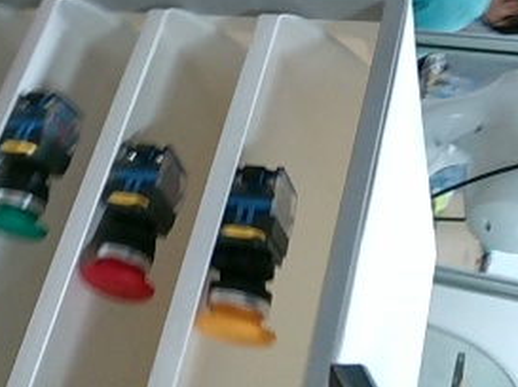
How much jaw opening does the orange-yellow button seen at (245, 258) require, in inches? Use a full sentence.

The true width of the orange-yellow button seen at (245, 258) is 1.2 inches.

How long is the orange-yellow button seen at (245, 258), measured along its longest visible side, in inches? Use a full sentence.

The true length of the orange-yellow button seen at (245, 258), not its pixel size, is 3.1 inches.

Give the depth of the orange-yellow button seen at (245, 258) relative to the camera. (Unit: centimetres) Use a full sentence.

From where the picture was taken, the orange-yellow button seen at (245, 258) is about 32.8 centimetres away.

